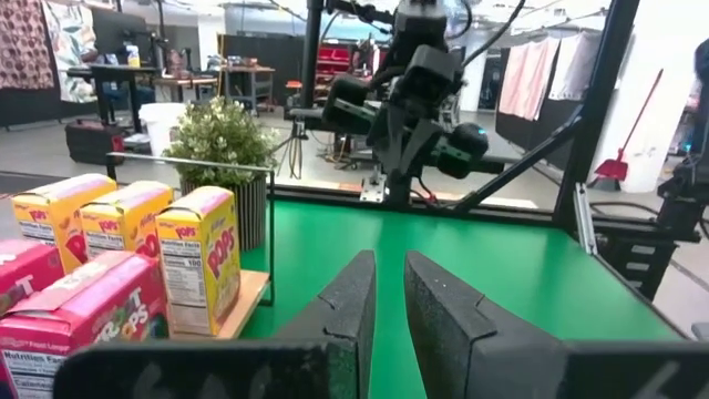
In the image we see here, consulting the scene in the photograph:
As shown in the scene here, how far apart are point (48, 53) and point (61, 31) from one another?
0.347 m

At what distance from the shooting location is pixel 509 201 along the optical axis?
90.7 cm

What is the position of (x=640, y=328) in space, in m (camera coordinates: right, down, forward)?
(0.373, 0.166, 0.467)

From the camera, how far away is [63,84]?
15.789 feet

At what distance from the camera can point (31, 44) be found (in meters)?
4.513

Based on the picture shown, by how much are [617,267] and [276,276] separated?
73.5 centimetres

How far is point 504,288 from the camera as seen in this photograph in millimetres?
531

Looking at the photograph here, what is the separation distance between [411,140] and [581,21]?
543.3 cm

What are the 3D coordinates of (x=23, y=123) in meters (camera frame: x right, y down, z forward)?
(-4.278, -1.014, 4.552)

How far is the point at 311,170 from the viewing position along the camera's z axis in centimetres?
366.3

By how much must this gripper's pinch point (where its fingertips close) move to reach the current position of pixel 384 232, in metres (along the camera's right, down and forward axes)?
(0.042, 0.037, 0.580)

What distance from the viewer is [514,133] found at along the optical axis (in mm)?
5584

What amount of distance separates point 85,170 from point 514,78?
225.39 inches

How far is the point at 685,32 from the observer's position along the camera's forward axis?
11.355 ft

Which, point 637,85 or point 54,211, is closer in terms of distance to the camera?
point 54,211

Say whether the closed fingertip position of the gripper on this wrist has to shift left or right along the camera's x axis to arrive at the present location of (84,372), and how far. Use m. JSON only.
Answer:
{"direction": "left", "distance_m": 0.038}

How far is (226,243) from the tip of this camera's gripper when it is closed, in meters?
0.282

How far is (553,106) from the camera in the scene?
4.759 meters

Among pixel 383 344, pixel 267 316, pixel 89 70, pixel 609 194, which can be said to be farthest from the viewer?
pixel 609 194

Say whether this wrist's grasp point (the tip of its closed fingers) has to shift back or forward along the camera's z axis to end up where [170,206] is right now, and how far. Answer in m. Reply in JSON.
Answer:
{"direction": "forward", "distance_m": 0.192}

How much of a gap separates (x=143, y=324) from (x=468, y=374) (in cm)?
23.5

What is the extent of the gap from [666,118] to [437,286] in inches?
192.48

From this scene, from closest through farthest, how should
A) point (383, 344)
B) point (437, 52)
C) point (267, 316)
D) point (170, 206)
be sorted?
point (170, 206), point (437, 52), point (383, 344), point (267, 316)

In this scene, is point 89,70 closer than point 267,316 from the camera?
No

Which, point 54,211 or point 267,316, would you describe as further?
point 267,316

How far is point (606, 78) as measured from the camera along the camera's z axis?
0.674m

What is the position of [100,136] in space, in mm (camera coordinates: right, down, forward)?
(-2498, -639, 3448)
